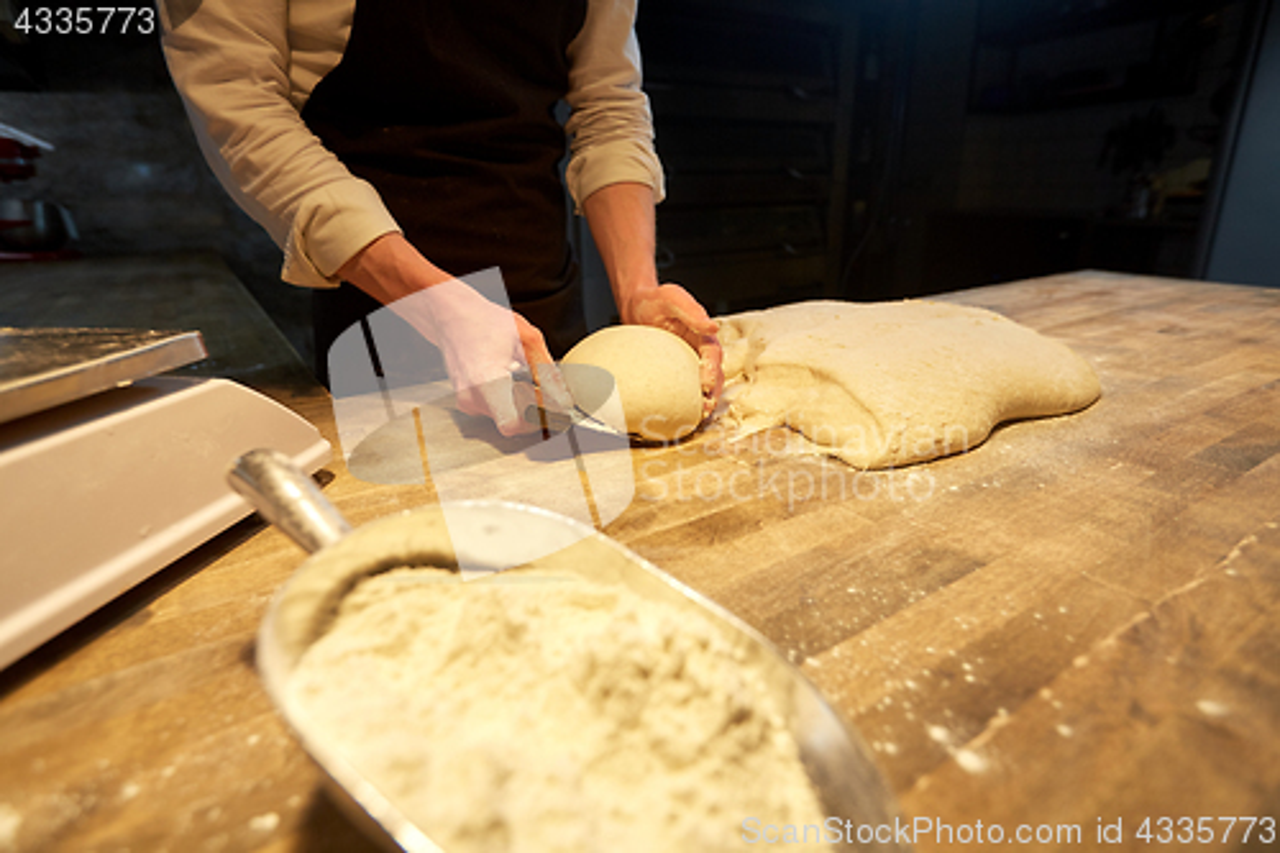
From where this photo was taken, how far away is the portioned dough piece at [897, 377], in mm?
The depth is 791 mm.
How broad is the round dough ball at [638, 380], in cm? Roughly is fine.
Approximately 14 cm.
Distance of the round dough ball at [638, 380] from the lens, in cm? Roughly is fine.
Maybe 74 cm.
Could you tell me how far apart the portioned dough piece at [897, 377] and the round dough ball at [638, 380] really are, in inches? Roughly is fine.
Approximately 11 in.
